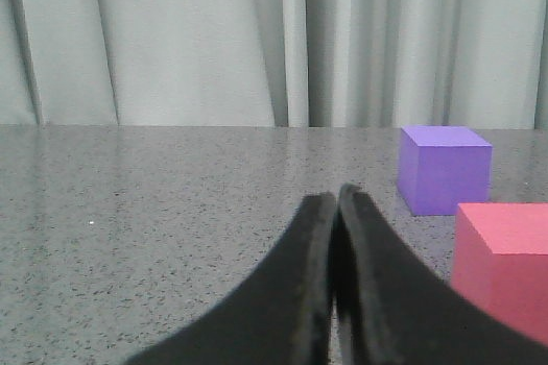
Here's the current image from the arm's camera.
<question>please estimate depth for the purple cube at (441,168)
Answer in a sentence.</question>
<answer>That's 410 millimetres.</answer>
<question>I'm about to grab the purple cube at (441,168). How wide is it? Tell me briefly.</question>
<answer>Roughly 81 millimetres.</answer>
